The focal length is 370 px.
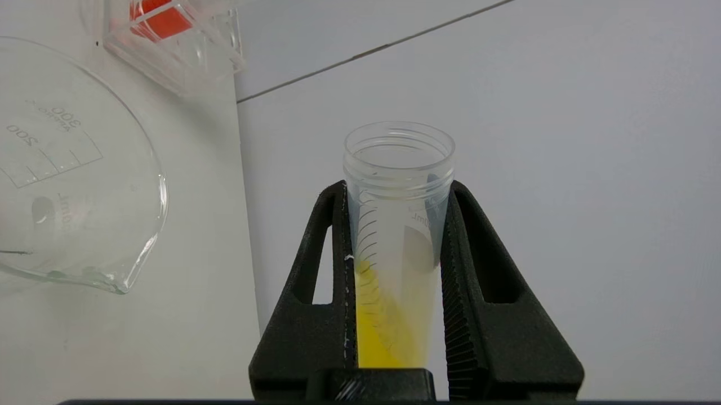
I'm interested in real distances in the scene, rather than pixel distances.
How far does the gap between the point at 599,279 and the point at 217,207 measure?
1.150ft

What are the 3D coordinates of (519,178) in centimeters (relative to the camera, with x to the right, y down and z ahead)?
(14.5, -2.7, 34.0)

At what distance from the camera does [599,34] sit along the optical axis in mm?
348

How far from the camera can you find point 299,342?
0.206 feet

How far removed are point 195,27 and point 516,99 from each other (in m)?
0.293

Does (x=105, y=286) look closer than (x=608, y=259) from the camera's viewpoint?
Yes

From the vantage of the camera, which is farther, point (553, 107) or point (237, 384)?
point (553, 107)

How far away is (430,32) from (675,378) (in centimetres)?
38.1

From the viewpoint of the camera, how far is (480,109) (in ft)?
1.200

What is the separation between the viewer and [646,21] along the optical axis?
33.8cm

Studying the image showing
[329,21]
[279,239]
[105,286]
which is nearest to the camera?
[105,286]

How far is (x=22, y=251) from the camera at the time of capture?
0.618 feet

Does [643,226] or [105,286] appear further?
[643,226]

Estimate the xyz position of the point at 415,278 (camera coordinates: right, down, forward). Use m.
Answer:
(0.015, 0.020, 0.102)

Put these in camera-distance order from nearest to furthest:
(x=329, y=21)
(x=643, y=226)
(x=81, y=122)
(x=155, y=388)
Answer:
1. (x=81, y=122)
2. (x=155, y=388)
3. (x=643, y=226)
4. (x=329, y=21)

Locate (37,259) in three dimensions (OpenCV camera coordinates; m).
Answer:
(-0.174, 0.028, 0.194)

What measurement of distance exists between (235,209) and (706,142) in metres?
0.433

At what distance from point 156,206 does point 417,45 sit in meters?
0.340

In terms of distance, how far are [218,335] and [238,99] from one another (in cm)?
28.9

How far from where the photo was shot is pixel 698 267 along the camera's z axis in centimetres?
28.5

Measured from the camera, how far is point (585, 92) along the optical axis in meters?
0.339

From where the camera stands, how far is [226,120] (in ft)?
1.377

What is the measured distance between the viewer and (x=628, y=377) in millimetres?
284
